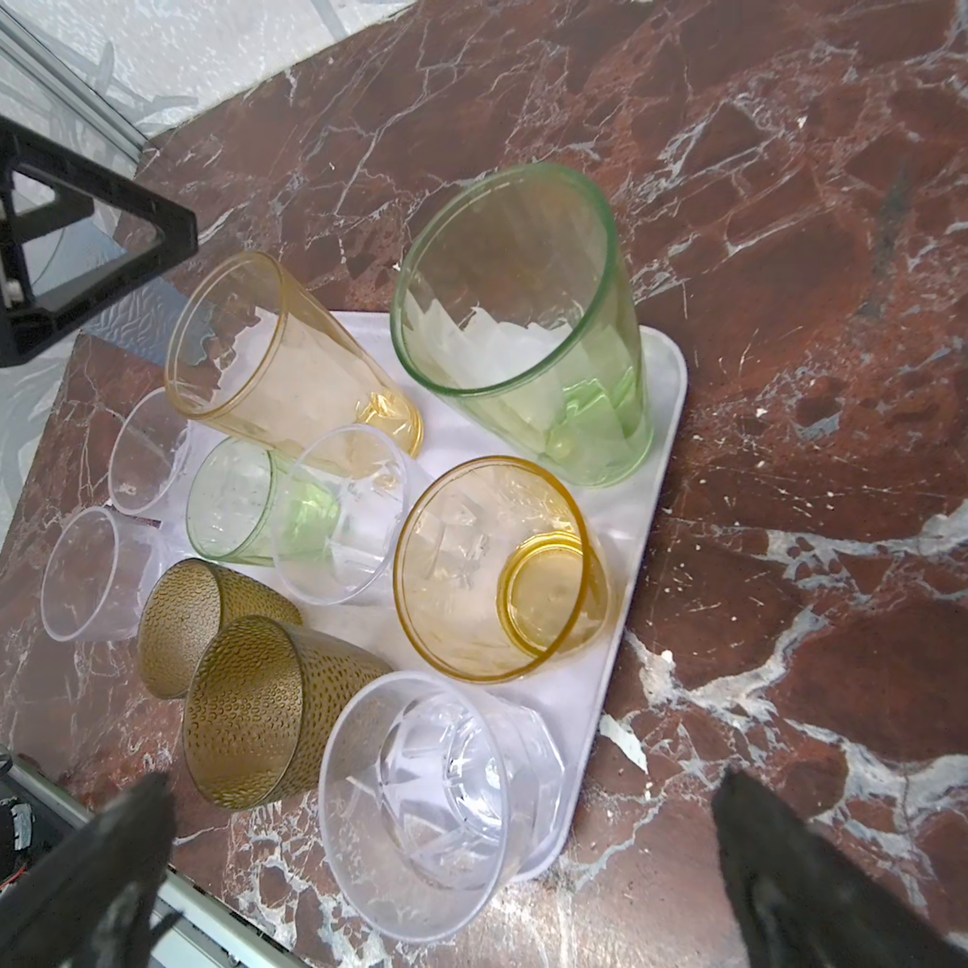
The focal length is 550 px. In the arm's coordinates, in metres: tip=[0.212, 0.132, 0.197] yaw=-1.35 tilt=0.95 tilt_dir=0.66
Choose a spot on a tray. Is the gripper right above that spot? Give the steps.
Tray: pixel (563, 690)
Where the gripper would land: (655, 747)
Gap right in the picture: about -0.039 m
Gap up in the picture: about 0.022 m
Picture right, in the arm's axes = (cos(yaw), sin(yaw)) = (cos(-1.35), sin(-1.35)) = (0.219, -0.976)
Picture up, in the arm's axes = (-sin(yaw), cos(yaw)) = (0.976, 0.219)
Move = gap right * picture right + gap up * picture up = -0.039 * (0.219, -0.976) + 0.022 * (0.976, 0.219) = (0.013, 0.043) m
Target = tip + move = (0.212, 0.132) + (0.013, 0.043) = (0.225, 0.175) m
Length of the move = sqrt(0.013^2 + 0.043^2) = 0.045 m
Lined up (within 0.02 m)? 0.045 >= 0.02, so no
